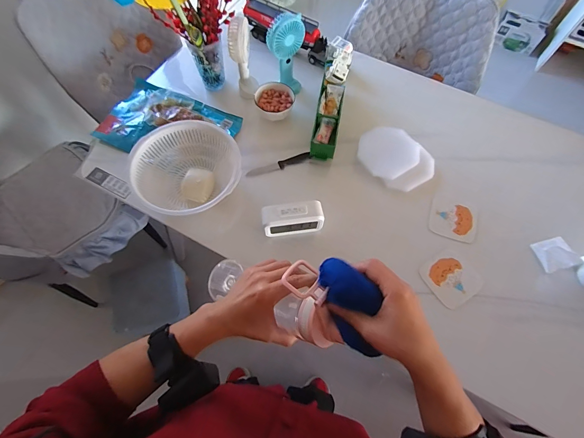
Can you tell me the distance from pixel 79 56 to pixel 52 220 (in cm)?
53.8

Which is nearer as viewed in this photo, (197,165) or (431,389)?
(431,389)

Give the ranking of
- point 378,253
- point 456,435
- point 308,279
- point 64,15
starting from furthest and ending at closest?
point 64,15 > point 378,253 > point 308,279 > point 456,435

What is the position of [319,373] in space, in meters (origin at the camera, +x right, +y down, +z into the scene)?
(0.123, 0.696, 1.386)

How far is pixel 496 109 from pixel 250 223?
0.731m

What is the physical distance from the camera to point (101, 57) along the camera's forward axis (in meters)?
0.970

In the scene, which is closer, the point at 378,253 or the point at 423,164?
the point at 378,253

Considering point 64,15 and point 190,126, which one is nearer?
point 190,126

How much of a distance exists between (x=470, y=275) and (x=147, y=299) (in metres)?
1.111

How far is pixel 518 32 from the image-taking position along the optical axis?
1.861 metres

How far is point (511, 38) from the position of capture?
1906 millimetres

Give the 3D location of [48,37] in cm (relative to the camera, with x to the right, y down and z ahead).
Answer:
(-67.7, -50.5, 85.4)

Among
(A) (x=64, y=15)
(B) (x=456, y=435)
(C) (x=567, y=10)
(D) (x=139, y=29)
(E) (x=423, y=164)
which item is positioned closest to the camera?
(B) (x=456, y=435)

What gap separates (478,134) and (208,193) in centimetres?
73.8

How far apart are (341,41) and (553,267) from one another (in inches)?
30.62

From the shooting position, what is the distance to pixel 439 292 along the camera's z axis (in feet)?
2.213

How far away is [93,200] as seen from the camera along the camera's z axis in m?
1.098

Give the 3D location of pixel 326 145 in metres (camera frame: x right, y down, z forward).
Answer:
(0.086, -0.185, 0.772)

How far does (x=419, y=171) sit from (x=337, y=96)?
289mm

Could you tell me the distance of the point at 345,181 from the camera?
0.829 metres

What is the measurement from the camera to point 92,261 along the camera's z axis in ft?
3.461

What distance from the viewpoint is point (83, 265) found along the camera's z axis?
1.040 m

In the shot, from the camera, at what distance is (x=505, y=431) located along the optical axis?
1.166 meters
